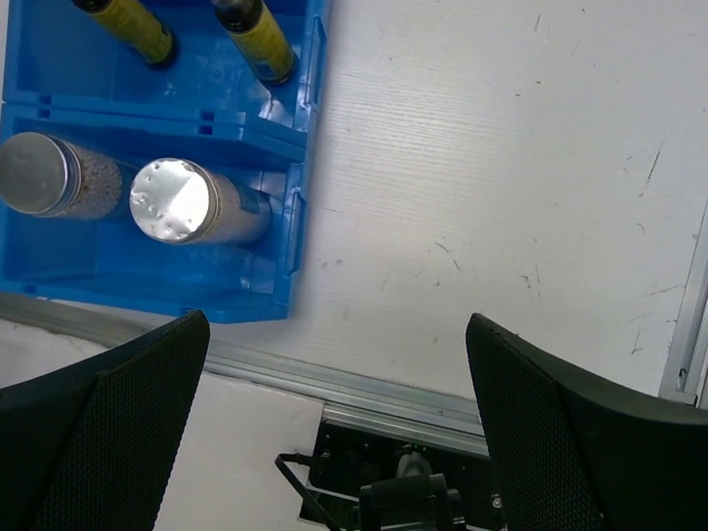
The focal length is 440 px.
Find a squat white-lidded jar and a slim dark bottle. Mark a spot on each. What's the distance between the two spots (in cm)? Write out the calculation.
Squat white-lidded jar: at (183, 204), depth ≈ 28.8 cm
Slim dark bottle: at (249, 22), depth ≈ 31.9 cm
Difference across the image ≈ 14.4 cm
Depth difference = 31.9 - 28.8 = 3.1 cm
Distance = sqrt(difference across the image^2 + depth difference^2) = sqrt(14.4^2 + 3.1^2) = 14.7 cm
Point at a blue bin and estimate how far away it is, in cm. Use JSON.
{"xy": [100, 262], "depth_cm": 45.5}
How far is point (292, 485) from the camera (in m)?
0.419
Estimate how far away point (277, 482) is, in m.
0.447
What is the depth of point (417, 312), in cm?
43.1
